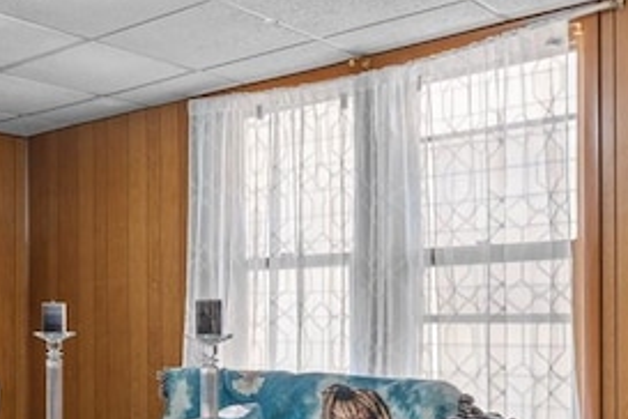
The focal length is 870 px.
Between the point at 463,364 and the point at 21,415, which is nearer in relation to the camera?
the point at 463,364

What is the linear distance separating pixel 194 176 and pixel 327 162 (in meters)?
0.79

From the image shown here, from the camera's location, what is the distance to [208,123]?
4422 millimetres

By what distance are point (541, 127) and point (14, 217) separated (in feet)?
10.5

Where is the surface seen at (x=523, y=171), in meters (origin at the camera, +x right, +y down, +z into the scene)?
(0.77, -0.13, 3.48)

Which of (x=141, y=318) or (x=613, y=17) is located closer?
(x=613, y=17)

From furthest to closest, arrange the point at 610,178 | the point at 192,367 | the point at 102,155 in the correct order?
the point at 102,155, the point at 192,367, the point at 610,178

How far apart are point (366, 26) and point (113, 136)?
1.90 meters

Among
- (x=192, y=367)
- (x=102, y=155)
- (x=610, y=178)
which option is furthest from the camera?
(x=102, y=155)

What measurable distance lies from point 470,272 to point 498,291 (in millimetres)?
134

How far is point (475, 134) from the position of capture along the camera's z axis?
11.8ft

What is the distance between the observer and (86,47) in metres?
3.63

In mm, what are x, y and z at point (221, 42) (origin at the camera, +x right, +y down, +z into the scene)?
(-390, -687, 3665)

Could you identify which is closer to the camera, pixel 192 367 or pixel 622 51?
pixel 622 51

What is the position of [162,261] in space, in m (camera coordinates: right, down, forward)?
(-0.82, 0.28, 4.62)

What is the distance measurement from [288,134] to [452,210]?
0.91 m

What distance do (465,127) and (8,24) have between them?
6.03 feet

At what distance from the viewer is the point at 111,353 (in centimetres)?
477

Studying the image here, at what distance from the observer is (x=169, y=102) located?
4660mm

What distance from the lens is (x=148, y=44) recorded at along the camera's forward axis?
3648 mm

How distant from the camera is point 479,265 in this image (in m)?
3.54

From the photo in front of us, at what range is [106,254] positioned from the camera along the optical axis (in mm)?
4863

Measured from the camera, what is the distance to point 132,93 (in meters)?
4.43
